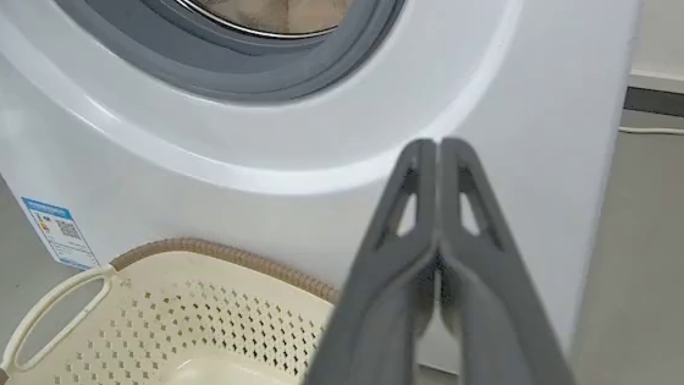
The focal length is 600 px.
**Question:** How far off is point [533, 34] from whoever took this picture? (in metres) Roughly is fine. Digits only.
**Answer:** 0.32

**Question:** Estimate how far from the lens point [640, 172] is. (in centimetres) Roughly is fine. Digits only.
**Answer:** 81

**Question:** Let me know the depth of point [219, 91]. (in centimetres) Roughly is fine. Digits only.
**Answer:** 50

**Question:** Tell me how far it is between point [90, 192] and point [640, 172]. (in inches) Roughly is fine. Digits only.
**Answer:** 27

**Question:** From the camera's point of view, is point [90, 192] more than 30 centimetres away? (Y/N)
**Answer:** Y

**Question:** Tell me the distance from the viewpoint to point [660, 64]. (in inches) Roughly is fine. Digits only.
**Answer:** 33

